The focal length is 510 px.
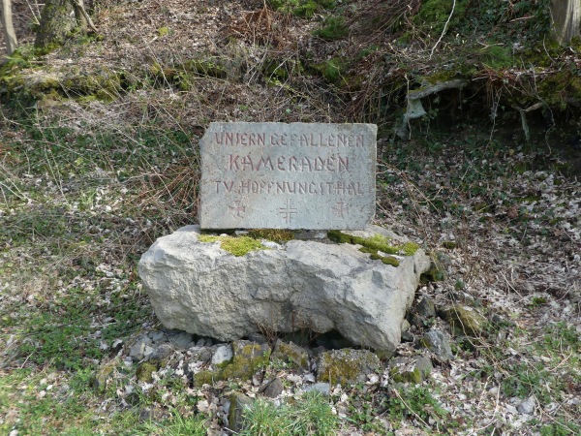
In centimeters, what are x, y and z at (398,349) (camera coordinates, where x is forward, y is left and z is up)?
(396, -84, -103)

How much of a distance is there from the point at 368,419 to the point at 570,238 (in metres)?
3.27

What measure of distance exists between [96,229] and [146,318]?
182 cm

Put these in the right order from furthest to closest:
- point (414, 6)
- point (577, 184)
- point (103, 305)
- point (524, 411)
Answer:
1. point (414, 6)
2. point (577, 184)
3. point (103, 305)
4. point (524, 411)

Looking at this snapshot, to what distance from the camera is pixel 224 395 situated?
3559 millimetres

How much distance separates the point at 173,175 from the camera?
651 centimetres

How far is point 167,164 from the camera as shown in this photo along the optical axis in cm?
683

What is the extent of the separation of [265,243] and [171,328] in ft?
3.47

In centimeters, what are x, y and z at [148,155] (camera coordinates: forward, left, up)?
(702, 197, 87)

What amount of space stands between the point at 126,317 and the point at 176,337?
0.77 metres

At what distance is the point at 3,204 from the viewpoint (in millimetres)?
6398

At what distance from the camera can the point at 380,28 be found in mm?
7996

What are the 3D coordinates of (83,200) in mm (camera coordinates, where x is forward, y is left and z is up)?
(6402, 2617, 227)

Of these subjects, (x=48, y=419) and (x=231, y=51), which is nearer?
(x=48, y=419)

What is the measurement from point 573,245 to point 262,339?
340 centimetres

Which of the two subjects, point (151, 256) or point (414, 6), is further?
point (414, 6)

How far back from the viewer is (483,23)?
24.7ft

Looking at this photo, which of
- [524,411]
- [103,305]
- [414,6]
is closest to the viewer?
[524,411]

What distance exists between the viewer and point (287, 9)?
877 cm

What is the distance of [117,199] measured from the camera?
6.46 metres

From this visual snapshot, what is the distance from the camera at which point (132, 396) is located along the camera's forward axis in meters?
3.67

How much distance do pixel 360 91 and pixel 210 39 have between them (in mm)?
3005

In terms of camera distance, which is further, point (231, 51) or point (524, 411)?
point (231, 51)
